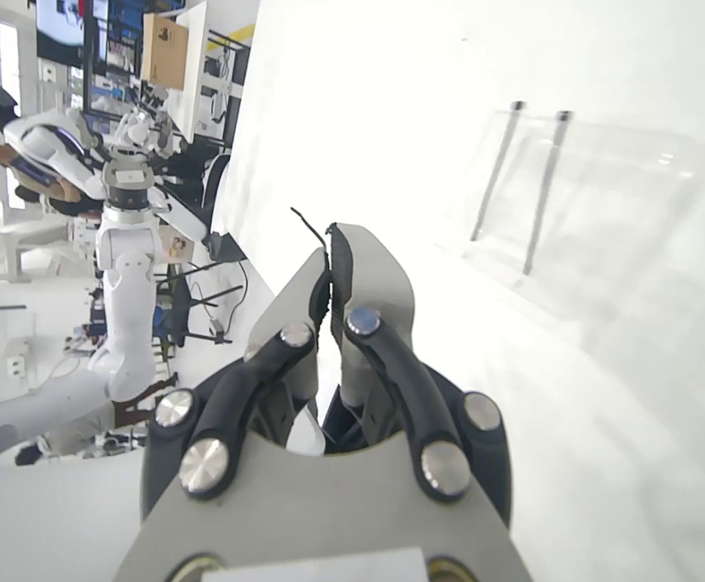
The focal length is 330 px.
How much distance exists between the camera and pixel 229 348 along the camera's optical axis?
2.94 metres

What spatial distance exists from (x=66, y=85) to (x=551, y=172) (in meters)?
6.20

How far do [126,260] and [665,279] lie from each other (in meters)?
0.68

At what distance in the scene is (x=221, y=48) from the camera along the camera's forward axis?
2159 mm

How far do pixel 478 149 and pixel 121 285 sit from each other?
0.62 metres

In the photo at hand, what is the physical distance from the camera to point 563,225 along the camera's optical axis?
0.649 ft

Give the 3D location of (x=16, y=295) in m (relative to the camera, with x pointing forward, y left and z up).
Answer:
(4.103, 4.691, -0.066)

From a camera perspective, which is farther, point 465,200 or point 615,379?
point 465,200

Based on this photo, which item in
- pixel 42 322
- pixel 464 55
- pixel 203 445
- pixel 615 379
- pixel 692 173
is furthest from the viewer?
pixel 42 322

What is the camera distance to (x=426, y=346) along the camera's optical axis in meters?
0.28

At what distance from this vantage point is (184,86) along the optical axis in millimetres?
1443

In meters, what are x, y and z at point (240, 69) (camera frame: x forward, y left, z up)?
(2.026, 0.795, 1.605)

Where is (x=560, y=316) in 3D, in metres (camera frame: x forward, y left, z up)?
(0.203, -0.129, -0.014)

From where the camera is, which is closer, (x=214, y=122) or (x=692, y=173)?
(x=692, y=173)

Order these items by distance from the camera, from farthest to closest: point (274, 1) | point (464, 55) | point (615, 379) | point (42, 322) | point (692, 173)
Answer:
point (42, 322) → point (274, 1) → point (464, 55) → point (615, 379) → point (692, 173)

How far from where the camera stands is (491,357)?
0.24 meters

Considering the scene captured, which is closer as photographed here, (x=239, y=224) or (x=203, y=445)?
(x=203, y=445)

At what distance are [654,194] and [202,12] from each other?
169.5cm

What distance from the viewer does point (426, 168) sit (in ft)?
0.89

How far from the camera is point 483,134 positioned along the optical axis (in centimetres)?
23.1

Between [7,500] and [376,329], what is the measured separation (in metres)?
0.53

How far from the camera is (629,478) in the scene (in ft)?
0.61

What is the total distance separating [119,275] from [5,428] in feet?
0.97
